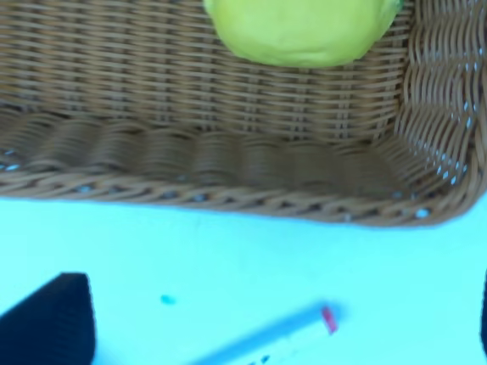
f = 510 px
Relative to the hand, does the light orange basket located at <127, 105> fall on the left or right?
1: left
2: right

1

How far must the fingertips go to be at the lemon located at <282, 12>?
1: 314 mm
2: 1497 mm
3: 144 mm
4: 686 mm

3

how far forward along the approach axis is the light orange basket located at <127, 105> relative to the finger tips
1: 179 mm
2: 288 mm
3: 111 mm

1

